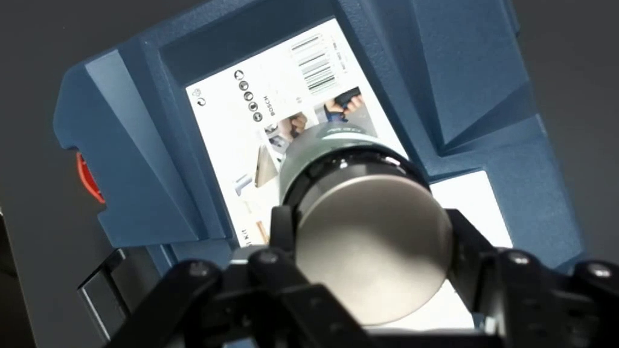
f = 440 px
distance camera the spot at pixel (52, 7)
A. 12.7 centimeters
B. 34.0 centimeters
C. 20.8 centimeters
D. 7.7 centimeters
B. 34.0 centimeters
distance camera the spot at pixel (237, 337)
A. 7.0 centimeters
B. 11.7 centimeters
B. 11.7 centimeters
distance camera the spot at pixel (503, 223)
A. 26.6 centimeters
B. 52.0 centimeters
A. 26.6 centimeters
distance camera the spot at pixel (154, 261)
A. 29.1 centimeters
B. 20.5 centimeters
A. 29.1 centimeters
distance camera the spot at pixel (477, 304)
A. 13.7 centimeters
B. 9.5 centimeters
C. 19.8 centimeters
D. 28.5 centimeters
A. 13.7 centimeters
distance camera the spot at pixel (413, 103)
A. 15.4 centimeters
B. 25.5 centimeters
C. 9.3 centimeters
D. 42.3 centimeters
B. 25.5 centimeters
